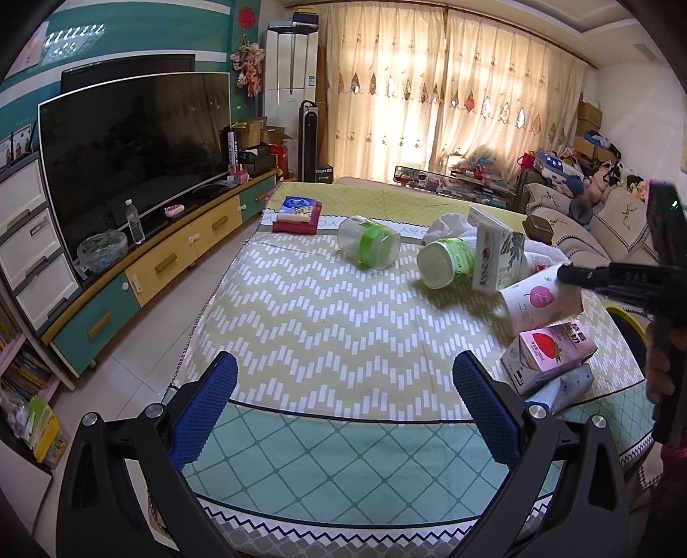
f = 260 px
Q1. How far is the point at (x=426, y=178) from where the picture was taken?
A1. 2.44 meters

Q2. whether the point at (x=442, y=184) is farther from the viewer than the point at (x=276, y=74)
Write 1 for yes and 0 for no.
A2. 1

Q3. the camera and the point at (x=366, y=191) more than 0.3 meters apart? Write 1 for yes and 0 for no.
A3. 1

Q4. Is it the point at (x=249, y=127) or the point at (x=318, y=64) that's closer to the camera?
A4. The point at (x=249, y=127)

